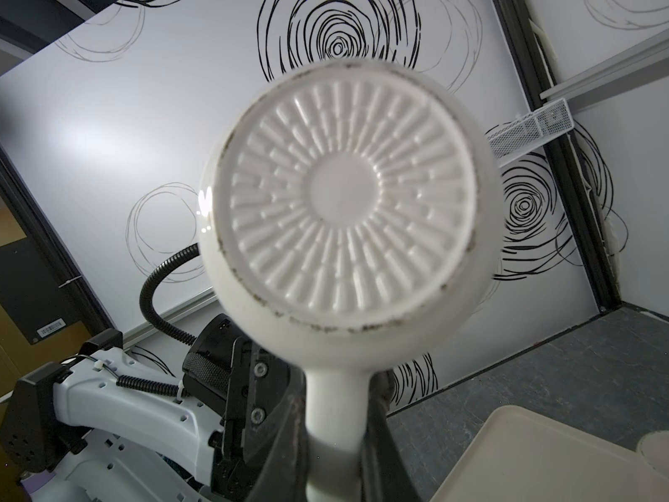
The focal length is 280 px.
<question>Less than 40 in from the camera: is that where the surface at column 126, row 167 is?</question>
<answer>yes</answer>
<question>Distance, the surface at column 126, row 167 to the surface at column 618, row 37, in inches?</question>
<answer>34.7 in</answer>
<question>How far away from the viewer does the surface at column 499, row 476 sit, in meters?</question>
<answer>0.404 m</answer>
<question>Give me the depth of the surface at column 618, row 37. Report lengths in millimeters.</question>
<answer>414 mm</answer>
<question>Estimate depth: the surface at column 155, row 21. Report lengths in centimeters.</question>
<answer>54.3 cm</answer>
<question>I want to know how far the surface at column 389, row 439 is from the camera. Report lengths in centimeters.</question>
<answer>6.6 cm</answer>
